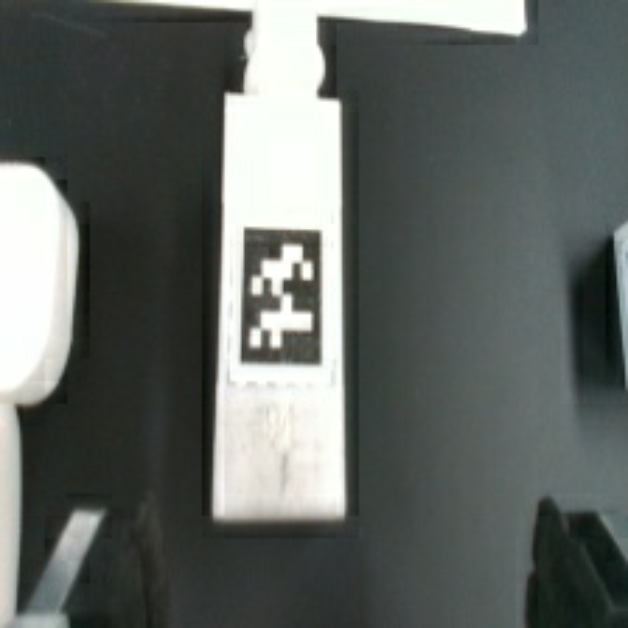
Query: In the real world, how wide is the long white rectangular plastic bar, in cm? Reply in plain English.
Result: The span of the long white rectangular plastic bar from edge to edge is 3.1 cm.
